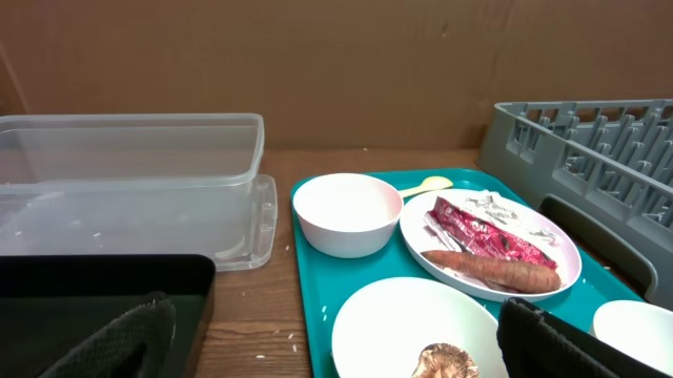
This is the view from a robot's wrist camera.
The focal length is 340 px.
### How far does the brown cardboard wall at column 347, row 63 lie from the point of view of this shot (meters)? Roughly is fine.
0.55 m

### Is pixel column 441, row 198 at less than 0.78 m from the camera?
Yes

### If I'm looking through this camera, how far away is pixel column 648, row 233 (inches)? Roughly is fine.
13 in

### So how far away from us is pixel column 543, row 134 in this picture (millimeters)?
446 mm

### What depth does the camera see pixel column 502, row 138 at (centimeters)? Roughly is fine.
52 cm

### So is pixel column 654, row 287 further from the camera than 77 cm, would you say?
No

